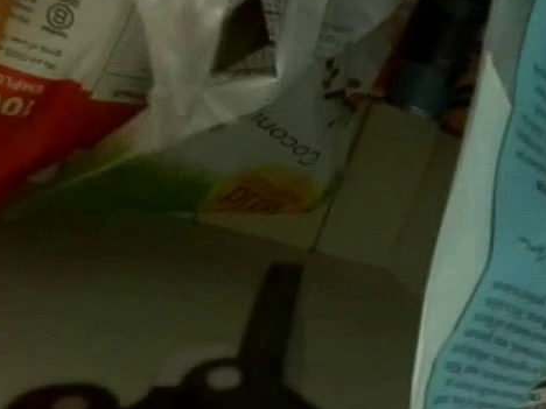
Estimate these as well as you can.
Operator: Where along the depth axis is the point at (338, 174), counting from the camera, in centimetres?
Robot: 43.9 cm
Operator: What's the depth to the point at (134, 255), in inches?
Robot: 13.9 in
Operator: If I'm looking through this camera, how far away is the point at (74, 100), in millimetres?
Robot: 307 mm
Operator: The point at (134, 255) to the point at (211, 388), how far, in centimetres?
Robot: 24.4 cm
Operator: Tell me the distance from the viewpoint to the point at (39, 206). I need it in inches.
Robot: 13.5 in
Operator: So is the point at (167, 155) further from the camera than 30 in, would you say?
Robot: No
